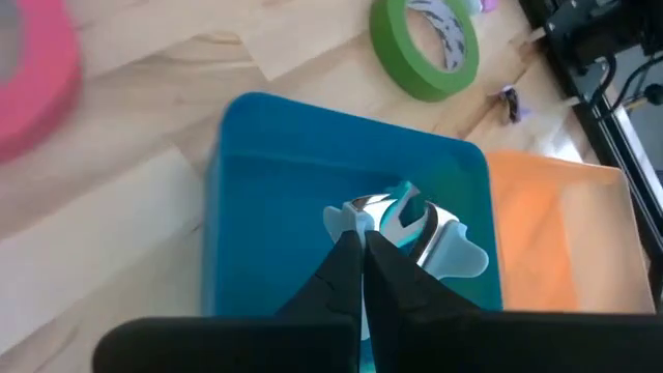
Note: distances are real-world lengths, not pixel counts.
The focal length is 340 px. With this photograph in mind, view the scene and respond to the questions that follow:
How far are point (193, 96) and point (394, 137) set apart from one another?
4.97 inches

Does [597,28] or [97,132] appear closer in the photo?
[97,132]

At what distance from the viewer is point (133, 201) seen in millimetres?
178

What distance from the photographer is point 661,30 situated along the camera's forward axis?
379 mm

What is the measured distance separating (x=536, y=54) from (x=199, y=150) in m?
0.47

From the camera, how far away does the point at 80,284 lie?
16.1 centimetres

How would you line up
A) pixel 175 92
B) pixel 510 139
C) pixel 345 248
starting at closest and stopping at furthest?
pixel 345 248 → pixel 175 92 → pixel 510 139

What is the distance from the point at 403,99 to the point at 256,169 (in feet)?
0.52

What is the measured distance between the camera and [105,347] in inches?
1.37

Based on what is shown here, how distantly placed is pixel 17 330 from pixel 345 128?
182 mm

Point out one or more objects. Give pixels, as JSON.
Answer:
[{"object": "small pale-blue staple remover", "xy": [402, 216]}]

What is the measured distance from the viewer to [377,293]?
8.0 cm

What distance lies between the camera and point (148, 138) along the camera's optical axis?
0.616ft

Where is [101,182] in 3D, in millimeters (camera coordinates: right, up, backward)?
(-118, 3, -173)

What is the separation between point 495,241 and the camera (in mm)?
229

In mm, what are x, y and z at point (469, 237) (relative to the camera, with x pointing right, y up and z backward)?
(102, -35, -241)

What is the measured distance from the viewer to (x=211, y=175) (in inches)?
6.84

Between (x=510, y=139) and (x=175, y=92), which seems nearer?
(x=175, y=92)
